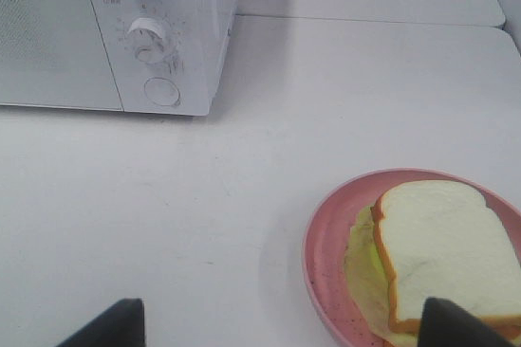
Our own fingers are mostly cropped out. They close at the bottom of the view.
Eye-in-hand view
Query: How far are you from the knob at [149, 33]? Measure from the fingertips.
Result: Close to 37.7cm.
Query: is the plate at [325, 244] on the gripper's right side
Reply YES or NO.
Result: YES
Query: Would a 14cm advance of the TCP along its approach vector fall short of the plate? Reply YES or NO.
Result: YES
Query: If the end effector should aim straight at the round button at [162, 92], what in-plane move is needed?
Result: 11.7cm left and 1.0cm up should do it.
